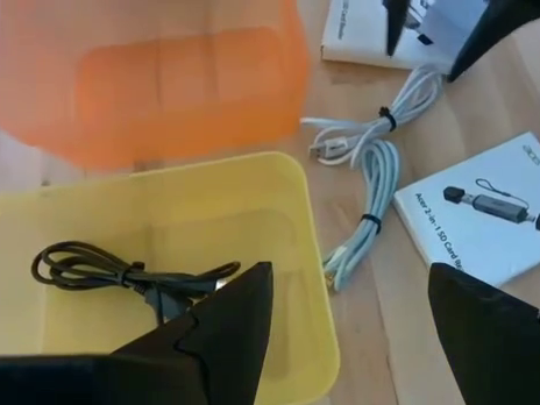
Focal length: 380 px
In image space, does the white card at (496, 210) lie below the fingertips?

No.

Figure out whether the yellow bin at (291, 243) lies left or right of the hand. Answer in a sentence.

The lateral correction needed for the yellow bin at (291, 243) is to the left.

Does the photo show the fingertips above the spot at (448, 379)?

Yes.

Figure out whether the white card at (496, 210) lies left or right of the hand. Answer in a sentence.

The lateral correction needed for the white card at (496, 210) is to the right.

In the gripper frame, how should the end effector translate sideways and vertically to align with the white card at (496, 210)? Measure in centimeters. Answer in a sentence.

The in-plane displacement from the gripper axis to the white card at (496, 210) amounts to 11.1 cm to the right and 3.0 cm down.

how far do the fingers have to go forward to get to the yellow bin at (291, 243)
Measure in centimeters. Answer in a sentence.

Looking down the gripper's axis, the fingertips are behind the yellow bin at (291, 243) by 13.8 cm.

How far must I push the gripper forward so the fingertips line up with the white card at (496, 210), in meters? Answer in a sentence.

To be level with the white card at (496, 210), the gripper must still advance 0.145 m.

